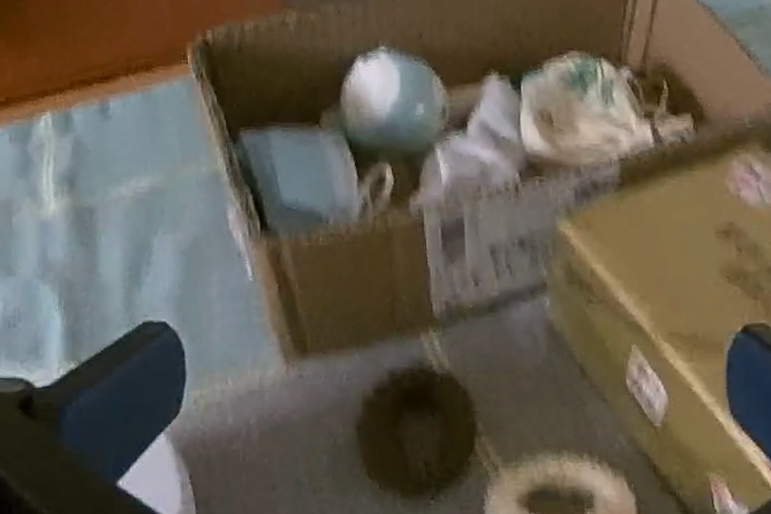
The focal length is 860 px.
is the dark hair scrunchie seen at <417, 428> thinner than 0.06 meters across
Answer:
yep
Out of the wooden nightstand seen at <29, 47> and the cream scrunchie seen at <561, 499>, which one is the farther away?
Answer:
the wooden nightstand
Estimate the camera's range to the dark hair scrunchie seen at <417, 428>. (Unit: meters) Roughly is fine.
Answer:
0.29 meters
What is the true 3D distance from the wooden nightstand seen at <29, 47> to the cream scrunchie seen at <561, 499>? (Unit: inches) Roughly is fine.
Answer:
21 inches
